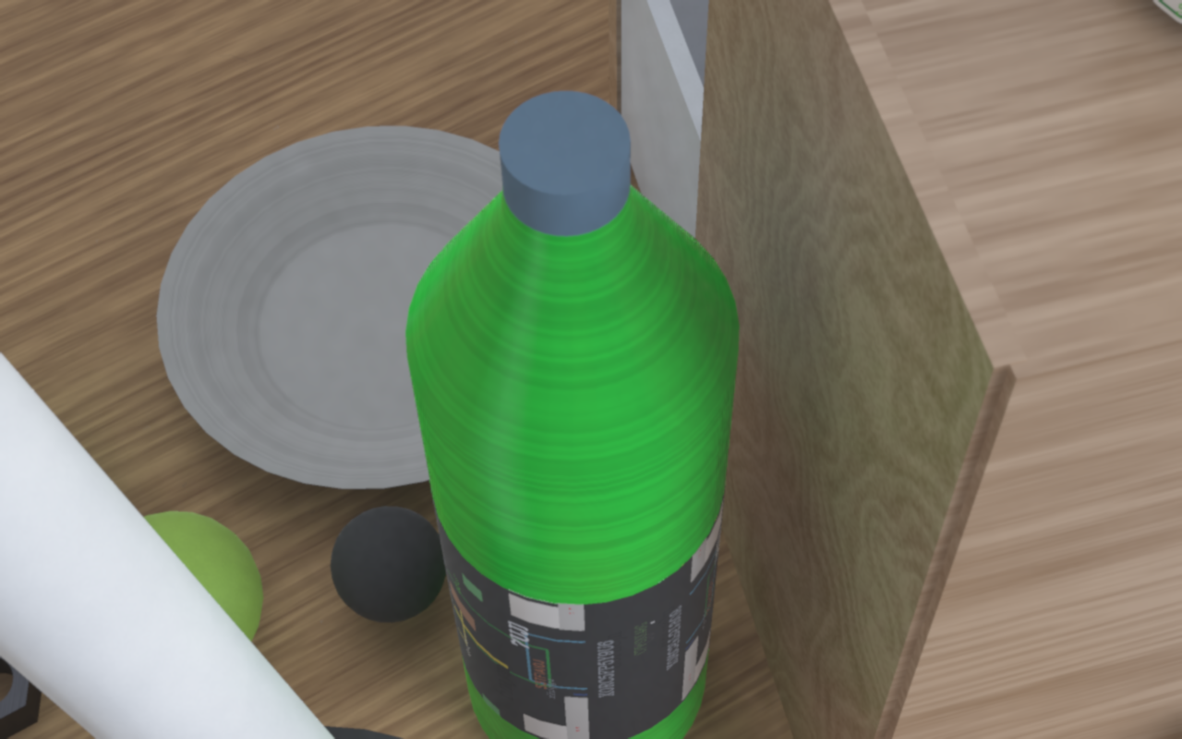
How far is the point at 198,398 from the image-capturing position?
2.395ft

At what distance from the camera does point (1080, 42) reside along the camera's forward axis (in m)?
0.419

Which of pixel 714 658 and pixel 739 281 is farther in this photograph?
pixel 714 658

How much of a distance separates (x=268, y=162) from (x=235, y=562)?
0.199m

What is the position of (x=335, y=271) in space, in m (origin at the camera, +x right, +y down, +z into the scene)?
(-0.106, -0.041, 0.782)

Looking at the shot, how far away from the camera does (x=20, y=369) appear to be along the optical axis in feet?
2.504

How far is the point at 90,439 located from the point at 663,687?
0.886 feet

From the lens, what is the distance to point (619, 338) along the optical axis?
45.3 centimetres

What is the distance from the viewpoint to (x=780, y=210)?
51.5cm

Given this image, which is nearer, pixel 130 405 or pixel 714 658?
pixel 714 658

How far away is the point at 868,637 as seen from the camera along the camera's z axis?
1.739 feet

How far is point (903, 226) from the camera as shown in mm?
411

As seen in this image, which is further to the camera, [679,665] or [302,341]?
[302,341]

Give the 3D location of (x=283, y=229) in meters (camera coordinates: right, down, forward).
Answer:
(-0.129, -0.059, 0.787)

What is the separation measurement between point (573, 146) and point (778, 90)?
3.31 inches

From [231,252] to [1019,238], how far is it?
45.2 cm

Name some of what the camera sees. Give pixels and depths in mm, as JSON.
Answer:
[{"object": "ball", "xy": [388, 564], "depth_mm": 670}]

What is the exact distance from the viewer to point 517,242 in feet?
1.449
